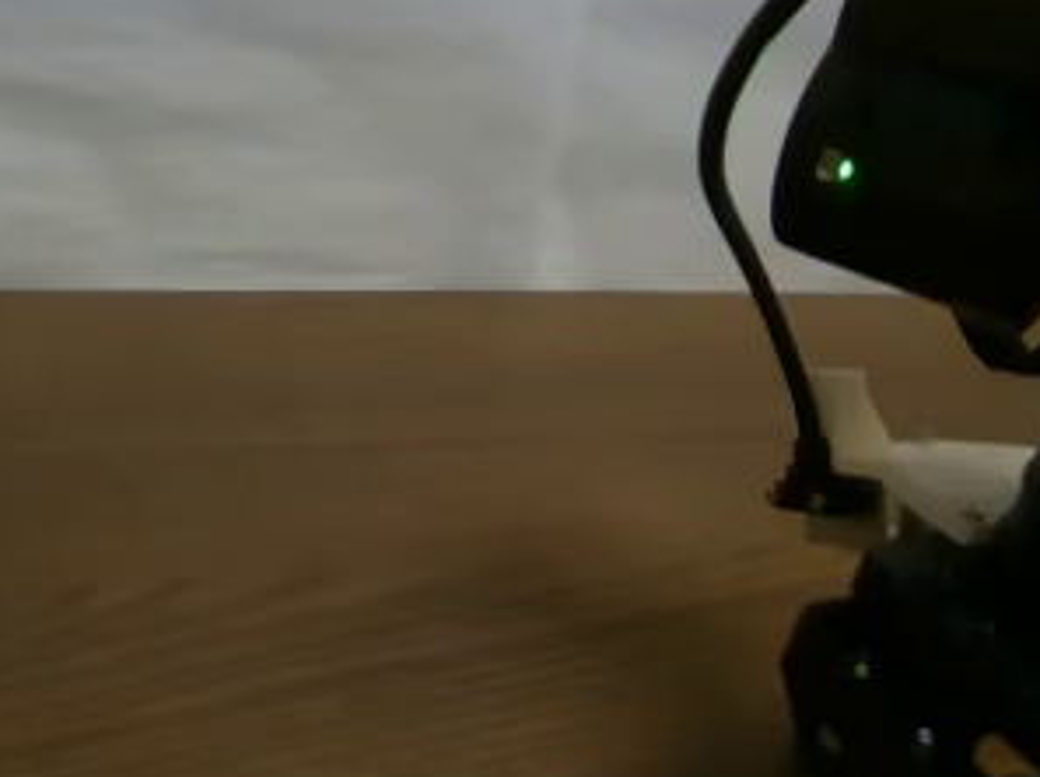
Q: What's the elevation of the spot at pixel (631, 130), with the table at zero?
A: It's 3.9 inches up.
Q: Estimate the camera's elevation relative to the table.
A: The camera is at 10.2 inches.
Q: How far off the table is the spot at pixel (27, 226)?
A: Its height is 1.4 inches.
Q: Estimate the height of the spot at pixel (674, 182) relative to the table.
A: Its height is 2.7 inches.
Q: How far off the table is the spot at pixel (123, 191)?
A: Its height is 2.2 inches.
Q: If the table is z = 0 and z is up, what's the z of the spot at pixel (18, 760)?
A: It's 0.0 inches up.
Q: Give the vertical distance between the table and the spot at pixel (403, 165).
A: It's 2.9 inches up.
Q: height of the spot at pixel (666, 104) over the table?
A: It's 4.5 inches up.
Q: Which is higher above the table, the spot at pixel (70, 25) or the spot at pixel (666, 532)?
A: The spot at pixel (70, 25) is higher.
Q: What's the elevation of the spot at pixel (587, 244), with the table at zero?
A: Its height is 1.2 inches.
